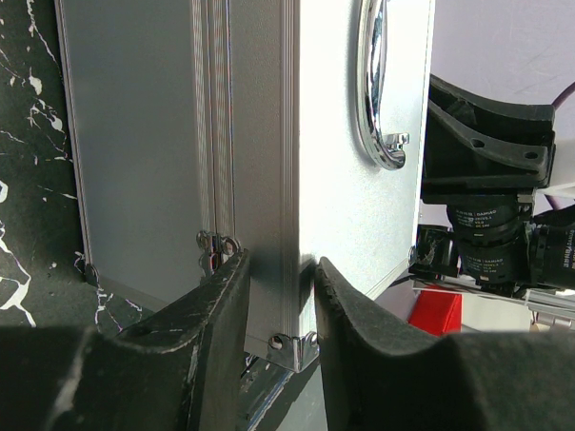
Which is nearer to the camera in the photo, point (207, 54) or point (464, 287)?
point (207, 54)

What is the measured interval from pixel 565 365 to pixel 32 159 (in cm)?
23.6

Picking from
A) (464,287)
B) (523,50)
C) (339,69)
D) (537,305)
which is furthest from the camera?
(464,287)

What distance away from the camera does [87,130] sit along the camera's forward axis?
0.20m

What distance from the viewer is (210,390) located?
7.3 cm

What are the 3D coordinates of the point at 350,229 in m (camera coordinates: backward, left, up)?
(-0.167, -0.028, -0.006)

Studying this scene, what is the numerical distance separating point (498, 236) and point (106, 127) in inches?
11.51

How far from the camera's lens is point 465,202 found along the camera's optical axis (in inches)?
11.08

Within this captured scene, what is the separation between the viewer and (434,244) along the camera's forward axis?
1.861 feet

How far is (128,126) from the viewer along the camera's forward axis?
17.5 centimetres

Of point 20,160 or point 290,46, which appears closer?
point 290,46

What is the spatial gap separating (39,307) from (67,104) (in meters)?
0.12

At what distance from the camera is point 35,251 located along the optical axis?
20.6 centimetres

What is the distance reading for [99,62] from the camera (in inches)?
7.06

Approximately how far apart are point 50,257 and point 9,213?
34mm

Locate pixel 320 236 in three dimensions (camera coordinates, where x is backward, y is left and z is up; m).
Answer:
(-0.146, -0.013, -0.008)

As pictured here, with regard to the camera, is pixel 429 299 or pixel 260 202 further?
pixel 429 299

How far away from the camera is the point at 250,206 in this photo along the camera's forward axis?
0.14 meters

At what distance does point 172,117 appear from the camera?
0.16 metres

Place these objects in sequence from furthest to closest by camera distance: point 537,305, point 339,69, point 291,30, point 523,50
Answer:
1. point 537,305
2. point 523,50
3. point 339,69
4. point 291,30

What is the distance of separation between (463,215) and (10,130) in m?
0.31

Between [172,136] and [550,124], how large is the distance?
0.852 ft

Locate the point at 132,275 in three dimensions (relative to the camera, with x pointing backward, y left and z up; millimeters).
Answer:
(-197, 82, -32)
